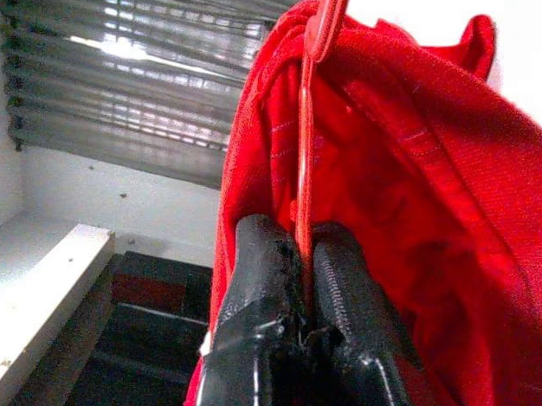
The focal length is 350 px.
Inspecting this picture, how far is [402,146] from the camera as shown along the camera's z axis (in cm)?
11.3

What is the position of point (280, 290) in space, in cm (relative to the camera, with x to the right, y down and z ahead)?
(0.2, 1.6, 6.4)

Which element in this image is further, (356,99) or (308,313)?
(356,99)

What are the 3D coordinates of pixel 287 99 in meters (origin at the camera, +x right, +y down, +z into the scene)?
(0.005, -0.031, 0.104)

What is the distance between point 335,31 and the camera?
3.02 inches

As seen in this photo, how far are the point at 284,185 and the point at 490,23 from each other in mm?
196

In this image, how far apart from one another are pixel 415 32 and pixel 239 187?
11.66 inches

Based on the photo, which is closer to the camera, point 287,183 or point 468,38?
point 287,183

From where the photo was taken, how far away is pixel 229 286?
6.7 centimetres

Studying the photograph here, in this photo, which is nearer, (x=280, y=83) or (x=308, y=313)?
(x=308, y=313)

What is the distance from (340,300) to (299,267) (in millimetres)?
12

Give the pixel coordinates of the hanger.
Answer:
(305, 126)

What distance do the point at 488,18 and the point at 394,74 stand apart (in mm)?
168

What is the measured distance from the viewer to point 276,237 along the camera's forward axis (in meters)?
0.078

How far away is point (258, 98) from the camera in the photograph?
0.107 m

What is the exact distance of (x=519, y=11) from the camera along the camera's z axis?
0.635 feet

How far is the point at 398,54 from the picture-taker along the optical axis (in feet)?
0.330

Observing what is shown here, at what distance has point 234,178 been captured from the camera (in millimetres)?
111
